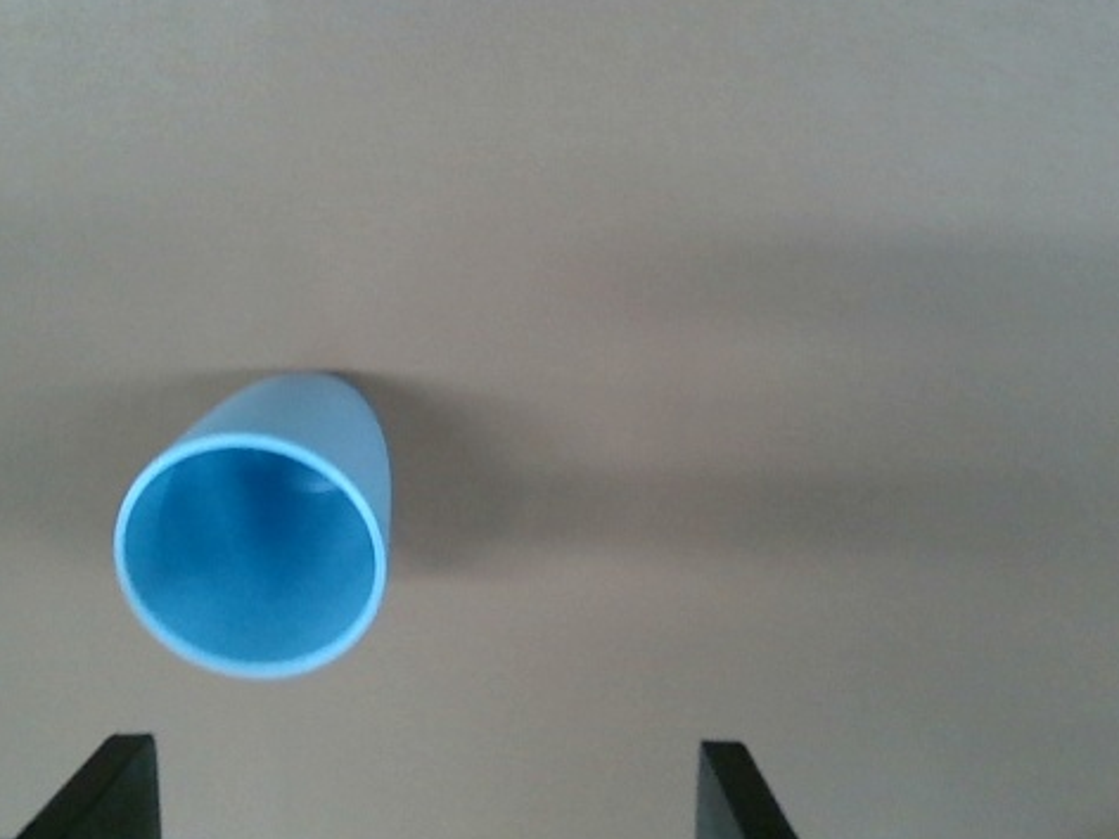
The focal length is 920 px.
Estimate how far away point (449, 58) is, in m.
0.310
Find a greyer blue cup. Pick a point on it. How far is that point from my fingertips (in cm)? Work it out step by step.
Where the fingertips would meet: at (436, 761), depth ≈ 16.4 cm
Greyer blue cup: at (250, 541), depth ≈ 32.7 cm
Forward = object depth − fingertip depth = 32.7 − 16.4 = 16.3 cm
Right of the fingertips ≈ -7.7 cm
Down from the fingertips ≈ -1.9 cm
Straight-line distance = √(forward² + right² + down²) = √(16.3² + (-7.7)² + (-1.9)²) = 18.1 cm
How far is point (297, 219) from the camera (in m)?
0.329
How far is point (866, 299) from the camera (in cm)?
33.8
